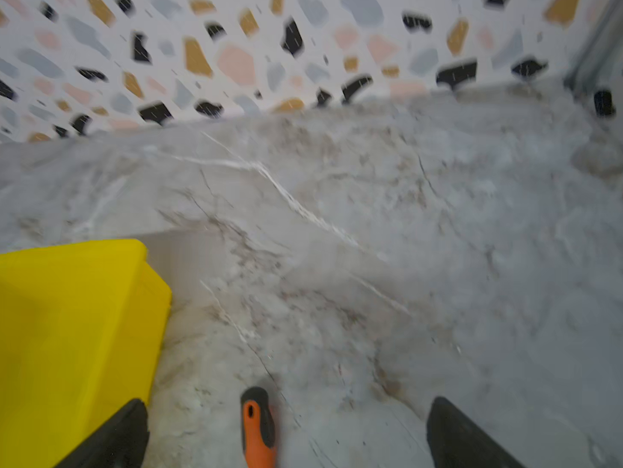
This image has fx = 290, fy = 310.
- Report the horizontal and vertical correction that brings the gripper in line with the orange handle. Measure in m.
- The offset is 0.022 m left and 0.118 m down.
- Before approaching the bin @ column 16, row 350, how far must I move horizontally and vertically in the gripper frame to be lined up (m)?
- To center the bin @ column 16, row 350 on the tool axis, the gripper moves 0.276 m left and 0.127 m down.
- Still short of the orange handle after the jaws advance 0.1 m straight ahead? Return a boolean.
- False
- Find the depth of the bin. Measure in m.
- 0.290 m, roughly.
